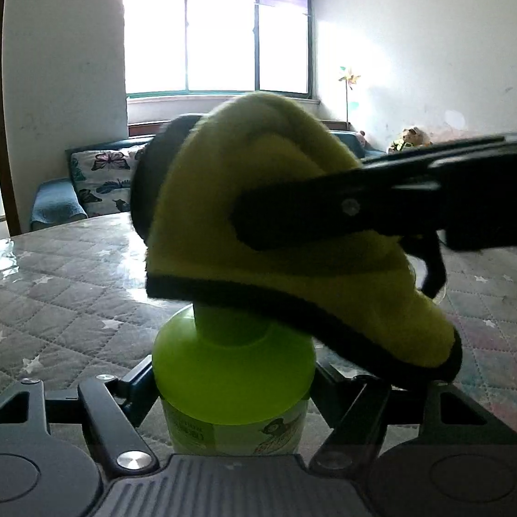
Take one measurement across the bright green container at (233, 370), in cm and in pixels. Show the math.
Physical size ~ 5.4 cm
Opposite edges: (154, 374), (309, 397)
Size in the image = sqrt((309 - 154)**2 + (397 - 374)**2) = 157 px
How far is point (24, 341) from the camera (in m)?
0.27
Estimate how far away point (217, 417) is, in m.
0.10
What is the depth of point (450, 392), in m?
0.08
